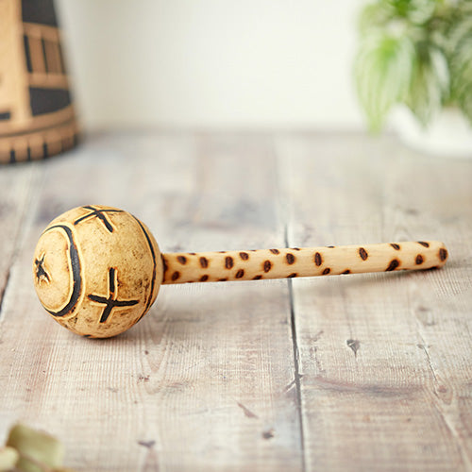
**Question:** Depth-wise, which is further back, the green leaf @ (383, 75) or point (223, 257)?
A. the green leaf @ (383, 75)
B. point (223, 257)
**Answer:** A. the green leaf @ (383, 75)

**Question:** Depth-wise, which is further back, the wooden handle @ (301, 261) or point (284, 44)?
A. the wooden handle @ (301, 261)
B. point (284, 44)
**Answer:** B. point (284, 44)

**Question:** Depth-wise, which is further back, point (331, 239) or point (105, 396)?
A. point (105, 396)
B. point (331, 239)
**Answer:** B. point (331, 239)

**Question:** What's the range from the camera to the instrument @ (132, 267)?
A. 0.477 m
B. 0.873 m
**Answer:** A. 0.477 m

